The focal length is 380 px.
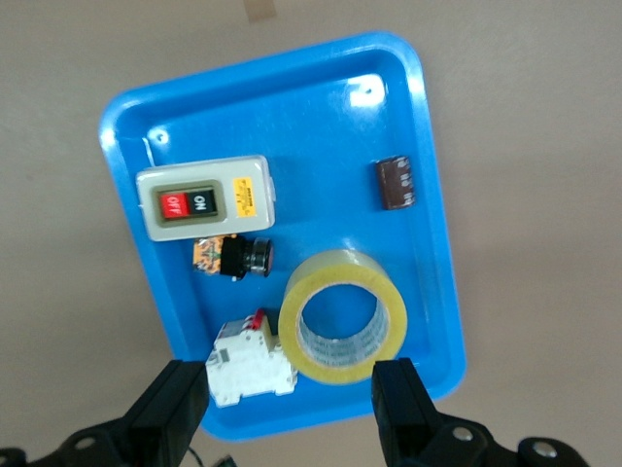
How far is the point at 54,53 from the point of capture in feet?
1.023

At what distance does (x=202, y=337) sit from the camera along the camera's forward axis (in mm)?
363

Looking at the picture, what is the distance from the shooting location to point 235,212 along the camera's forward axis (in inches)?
11.54

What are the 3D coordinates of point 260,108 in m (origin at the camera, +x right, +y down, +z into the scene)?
(-0.046, -0.112, 0.325)

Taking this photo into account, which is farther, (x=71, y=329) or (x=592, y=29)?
(x=71, y=329)

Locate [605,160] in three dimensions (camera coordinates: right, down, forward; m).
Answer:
(0.267, -0.071, 0.342)

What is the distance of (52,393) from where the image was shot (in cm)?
38.4

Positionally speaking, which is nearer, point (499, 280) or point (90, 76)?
point (90, 76)

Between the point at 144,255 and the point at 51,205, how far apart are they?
105mm

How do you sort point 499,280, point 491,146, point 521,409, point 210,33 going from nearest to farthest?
point 210,33
point 491,146
point 499,280
point 521,409

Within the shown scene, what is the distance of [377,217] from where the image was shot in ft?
1.144

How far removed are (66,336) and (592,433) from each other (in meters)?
0.563

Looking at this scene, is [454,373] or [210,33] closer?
[210,33]

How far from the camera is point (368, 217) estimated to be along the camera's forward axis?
1.144ft

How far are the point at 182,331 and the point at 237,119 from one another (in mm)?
196

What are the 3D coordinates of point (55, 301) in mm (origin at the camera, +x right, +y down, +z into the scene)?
(-250, 61, 361)

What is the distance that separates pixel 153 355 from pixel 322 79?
30.9 centimetres

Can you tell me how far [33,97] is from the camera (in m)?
0.319

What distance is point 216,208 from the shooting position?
29.1 cm

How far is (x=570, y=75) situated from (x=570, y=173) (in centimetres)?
8.5

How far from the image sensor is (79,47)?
1.020 ft

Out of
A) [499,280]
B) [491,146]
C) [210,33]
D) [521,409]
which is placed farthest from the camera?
[521,409]

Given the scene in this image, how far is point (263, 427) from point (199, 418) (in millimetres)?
256
